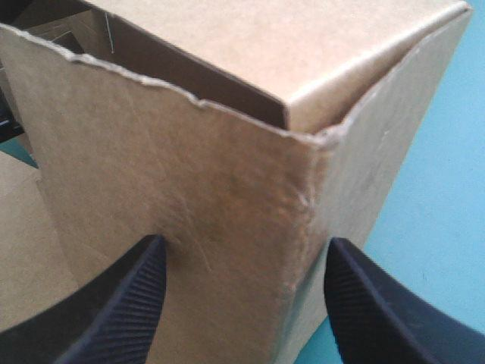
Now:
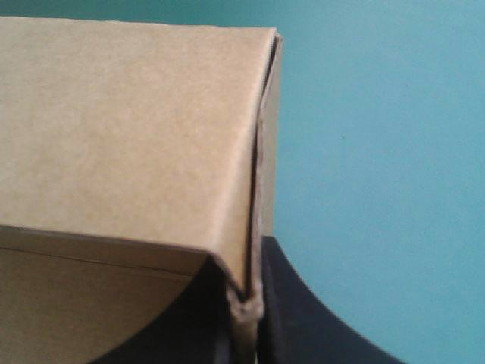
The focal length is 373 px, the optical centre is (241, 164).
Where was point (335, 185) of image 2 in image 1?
out of view
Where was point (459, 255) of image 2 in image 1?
out of view
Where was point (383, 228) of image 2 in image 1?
out of view
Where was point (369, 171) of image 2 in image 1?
out of view
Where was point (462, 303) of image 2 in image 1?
out of view
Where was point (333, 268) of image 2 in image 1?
out of view
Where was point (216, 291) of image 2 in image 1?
on the gripper
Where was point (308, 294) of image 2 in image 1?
on the gripper
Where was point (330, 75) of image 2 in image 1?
out of view
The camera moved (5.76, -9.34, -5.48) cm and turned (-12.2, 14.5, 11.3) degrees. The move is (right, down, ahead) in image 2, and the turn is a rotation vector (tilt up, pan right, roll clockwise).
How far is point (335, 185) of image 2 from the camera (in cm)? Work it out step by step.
Same point in image 1: out of view, so can't triangulate
Depth ≈ 34.8 cm
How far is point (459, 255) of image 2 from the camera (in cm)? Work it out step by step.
Same point in image 1: out of view, so can't triangulate
Depth ≈ 32.4 cm
